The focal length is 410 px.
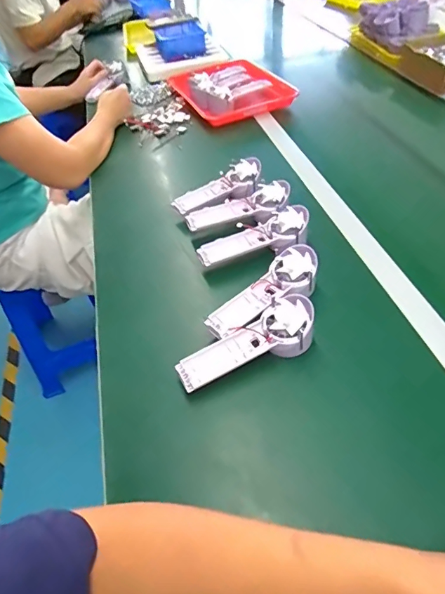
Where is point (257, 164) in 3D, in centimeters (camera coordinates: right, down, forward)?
(6.2, -23.8, 74.3)

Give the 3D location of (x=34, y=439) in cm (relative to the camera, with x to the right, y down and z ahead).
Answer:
(-57.9, 44.1, 127.7)

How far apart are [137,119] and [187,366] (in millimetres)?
763

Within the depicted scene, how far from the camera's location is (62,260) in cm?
98.5

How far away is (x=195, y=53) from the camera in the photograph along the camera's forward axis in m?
1.198

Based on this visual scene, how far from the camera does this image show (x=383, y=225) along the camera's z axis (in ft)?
5.145

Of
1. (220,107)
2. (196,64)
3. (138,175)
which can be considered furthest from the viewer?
(196,64)

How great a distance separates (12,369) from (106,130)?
90.1cm

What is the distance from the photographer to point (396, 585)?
0.871ft

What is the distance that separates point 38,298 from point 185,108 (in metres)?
0.715

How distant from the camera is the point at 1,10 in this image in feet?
4.974

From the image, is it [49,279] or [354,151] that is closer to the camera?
[49,279]

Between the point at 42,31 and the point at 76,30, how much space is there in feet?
0.426

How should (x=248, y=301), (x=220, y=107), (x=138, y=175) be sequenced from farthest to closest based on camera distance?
1. (x=220, y=107)
2. (x=138, y=175)
3. (x=248, y=301)

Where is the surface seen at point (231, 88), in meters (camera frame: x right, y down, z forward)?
(0.024, -0.519, 1.033)

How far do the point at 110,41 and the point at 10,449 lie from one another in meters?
1.486

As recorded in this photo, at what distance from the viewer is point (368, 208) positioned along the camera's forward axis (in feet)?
5.286

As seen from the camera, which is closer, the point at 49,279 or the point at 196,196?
the point at 196,196

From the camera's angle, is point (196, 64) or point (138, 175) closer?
point (138, 175)

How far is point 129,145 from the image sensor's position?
3.078ft

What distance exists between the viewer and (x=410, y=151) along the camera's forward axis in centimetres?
143.1

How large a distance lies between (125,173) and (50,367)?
739 mm

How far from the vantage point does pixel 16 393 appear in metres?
1.348
